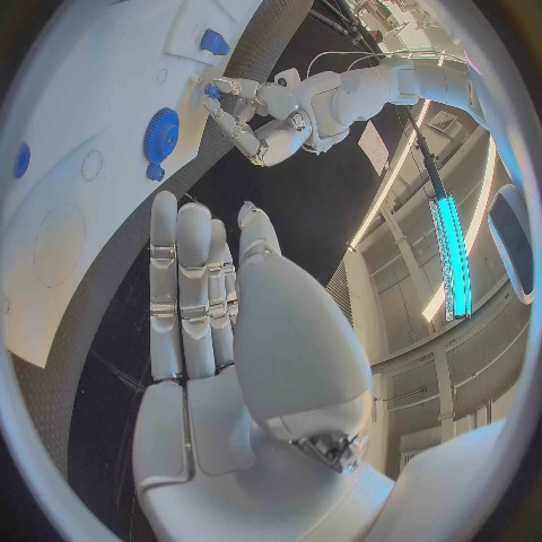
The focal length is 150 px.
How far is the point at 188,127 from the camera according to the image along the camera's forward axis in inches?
7.69

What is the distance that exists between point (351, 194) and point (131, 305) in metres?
1.41

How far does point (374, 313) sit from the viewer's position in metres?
2.02

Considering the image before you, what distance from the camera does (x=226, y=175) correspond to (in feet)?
2.74

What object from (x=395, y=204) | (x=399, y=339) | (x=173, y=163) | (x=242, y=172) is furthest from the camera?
(x=395, y=204)

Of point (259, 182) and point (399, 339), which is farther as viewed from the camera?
point (399, 339)

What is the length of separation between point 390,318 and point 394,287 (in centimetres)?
46.9

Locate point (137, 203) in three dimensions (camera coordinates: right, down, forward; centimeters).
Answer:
(-18.4, -7.7, 16.5)

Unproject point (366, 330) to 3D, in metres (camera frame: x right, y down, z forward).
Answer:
(1.313, 0.625, 1.691)

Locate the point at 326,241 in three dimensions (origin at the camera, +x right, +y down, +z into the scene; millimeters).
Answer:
(444, -173, 1056)

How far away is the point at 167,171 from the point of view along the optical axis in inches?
8.31

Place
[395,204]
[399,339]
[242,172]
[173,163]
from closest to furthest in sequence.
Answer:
[173,163], [242,172], [399,339], [395,204]

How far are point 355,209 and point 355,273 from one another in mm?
1431

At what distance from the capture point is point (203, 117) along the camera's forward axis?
22.7 centimetres

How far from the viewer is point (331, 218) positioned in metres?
0.99

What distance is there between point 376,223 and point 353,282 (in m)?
1.31

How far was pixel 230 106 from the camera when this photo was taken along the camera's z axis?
0.31 m

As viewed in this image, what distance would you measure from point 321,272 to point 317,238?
0.753 feet

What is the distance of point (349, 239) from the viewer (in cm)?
106.3

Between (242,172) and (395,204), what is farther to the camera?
(395,204)

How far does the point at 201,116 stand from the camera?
0.710 ft

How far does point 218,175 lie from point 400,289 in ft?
9.56

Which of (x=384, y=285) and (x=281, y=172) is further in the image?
(x=384, y=285)
